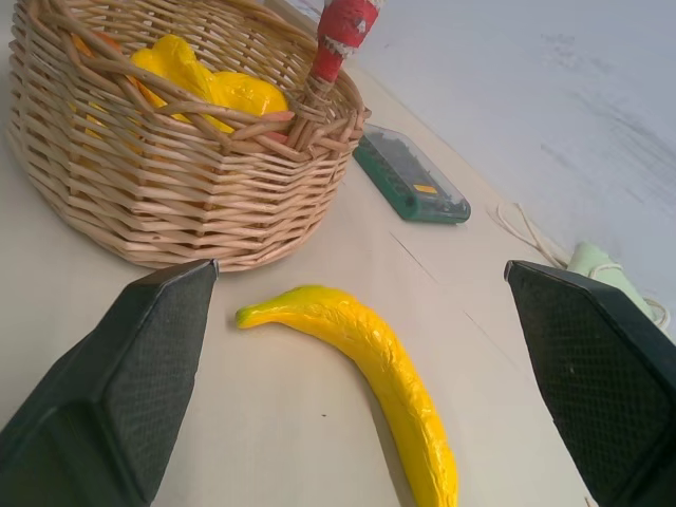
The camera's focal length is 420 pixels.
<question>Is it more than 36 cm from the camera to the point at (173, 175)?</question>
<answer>No.</answer>
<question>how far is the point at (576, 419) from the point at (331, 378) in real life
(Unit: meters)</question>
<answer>0.181 m.</answer>
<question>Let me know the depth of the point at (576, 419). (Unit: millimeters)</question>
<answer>74 mm.</answer>
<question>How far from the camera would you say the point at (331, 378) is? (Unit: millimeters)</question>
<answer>244 mm.</answer>
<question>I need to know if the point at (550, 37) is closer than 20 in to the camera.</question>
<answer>No.</answer>
